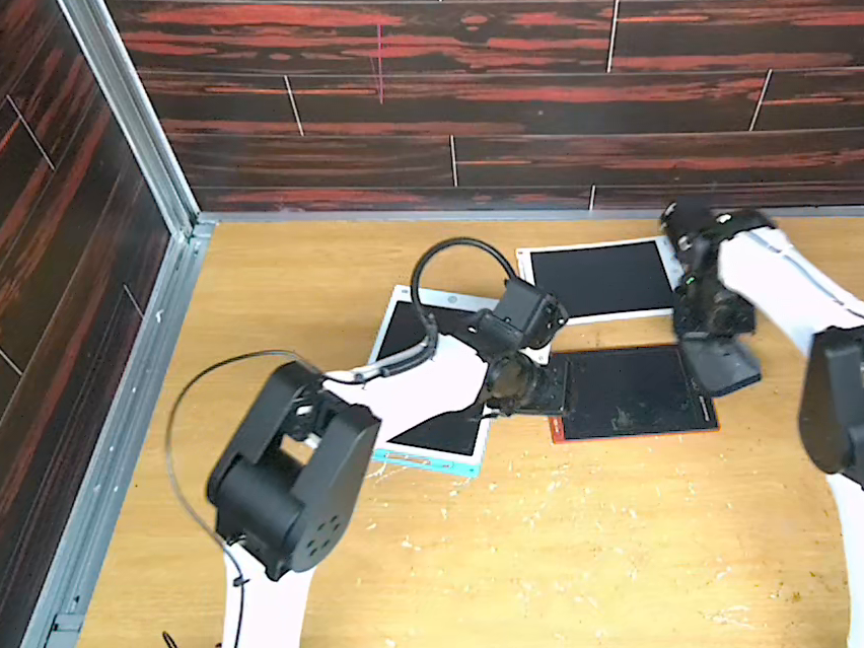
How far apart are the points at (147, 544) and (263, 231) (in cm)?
51.5
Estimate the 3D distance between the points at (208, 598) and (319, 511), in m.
0.453
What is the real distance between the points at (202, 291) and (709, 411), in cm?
77.0
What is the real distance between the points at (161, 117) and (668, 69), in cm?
74.5
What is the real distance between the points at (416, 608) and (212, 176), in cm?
74.4
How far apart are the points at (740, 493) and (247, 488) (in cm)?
64.1
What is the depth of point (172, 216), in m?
1.223
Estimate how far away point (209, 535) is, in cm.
54.5
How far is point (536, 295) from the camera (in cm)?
77.7
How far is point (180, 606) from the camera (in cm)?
85.1
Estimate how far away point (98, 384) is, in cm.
102.0
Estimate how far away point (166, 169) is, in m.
1.154
